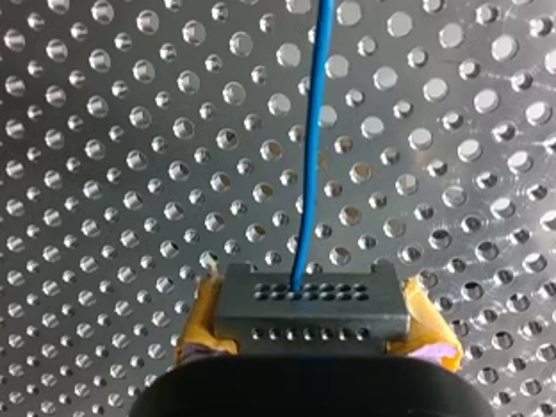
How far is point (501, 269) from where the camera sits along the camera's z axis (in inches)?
8.99

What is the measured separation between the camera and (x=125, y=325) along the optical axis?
0.926ft

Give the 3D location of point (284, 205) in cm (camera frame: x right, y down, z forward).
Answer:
(0.3, -0.1, 24.1)

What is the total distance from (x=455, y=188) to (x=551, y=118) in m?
0.04

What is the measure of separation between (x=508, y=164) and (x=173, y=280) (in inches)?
6.41

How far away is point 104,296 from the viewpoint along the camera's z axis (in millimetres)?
279

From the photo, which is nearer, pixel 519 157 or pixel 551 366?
pixel 519 157

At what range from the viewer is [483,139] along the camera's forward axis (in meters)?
0.21

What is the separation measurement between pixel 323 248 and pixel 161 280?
0.09m

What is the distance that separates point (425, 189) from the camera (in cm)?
22.4

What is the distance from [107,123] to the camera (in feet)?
0.81

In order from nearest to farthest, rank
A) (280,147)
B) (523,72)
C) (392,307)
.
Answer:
(392,307) < (523,72) < (280,147)

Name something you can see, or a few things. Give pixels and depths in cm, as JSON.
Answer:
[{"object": "connector", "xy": [316, 302], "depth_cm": 12.2}]

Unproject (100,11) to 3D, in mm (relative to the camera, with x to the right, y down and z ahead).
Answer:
(-73, -82, 230)

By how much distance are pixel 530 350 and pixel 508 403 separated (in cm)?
3.1

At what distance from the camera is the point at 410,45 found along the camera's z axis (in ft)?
0.68

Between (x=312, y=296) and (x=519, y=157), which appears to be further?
(x=519, y=157)

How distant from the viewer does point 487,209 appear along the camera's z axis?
22.1cm
